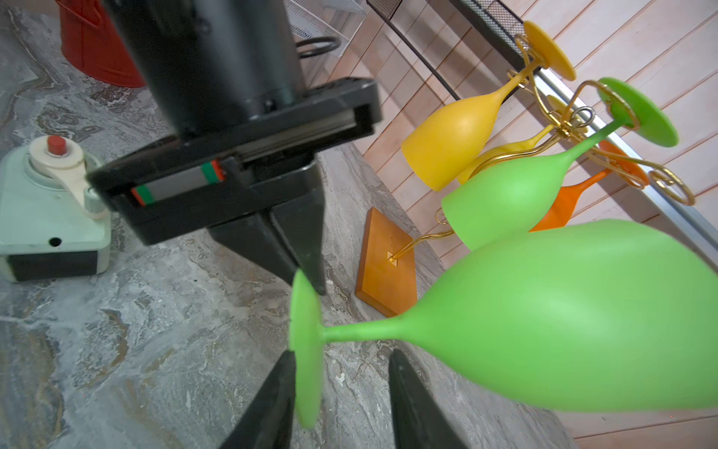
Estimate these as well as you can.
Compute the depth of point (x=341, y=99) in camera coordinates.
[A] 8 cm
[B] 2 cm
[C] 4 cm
A
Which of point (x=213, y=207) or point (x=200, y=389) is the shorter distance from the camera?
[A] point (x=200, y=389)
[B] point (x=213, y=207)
B
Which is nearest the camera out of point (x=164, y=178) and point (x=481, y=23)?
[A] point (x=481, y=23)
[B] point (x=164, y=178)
B
